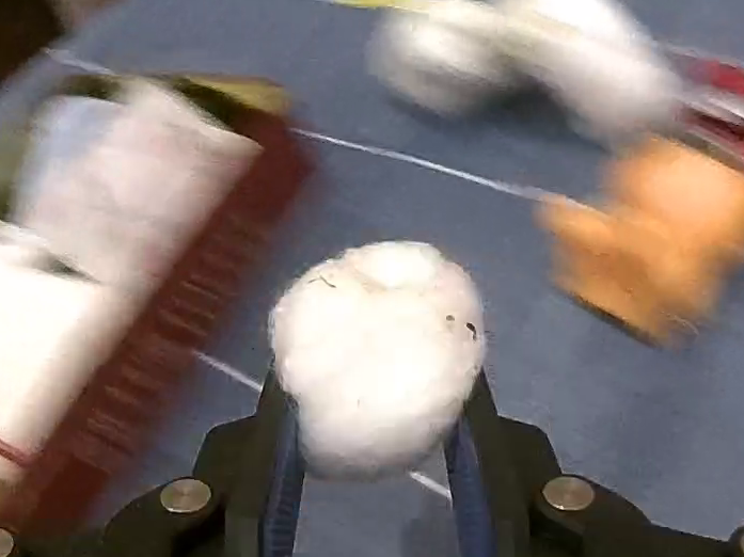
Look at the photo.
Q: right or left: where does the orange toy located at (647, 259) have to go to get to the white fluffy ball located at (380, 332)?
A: Left.
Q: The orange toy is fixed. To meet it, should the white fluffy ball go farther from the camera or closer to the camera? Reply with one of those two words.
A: Farther.
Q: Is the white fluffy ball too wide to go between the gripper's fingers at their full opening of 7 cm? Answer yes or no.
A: No.
